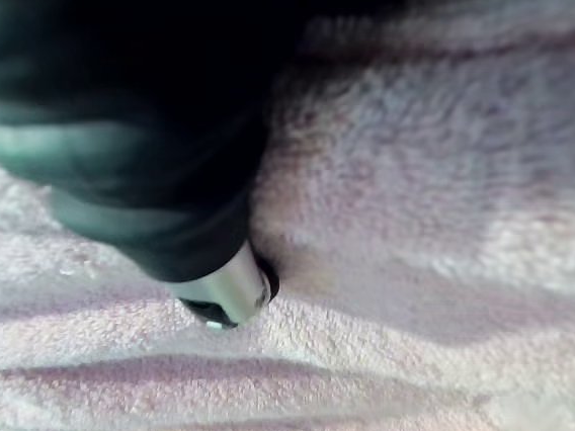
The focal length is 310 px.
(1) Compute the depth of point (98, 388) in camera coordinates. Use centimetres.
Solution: 13.1 centimetres.
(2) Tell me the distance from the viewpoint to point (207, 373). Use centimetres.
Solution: 13.3 centimetres.
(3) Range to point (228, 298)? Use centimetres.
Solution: 9.0 centimetres.
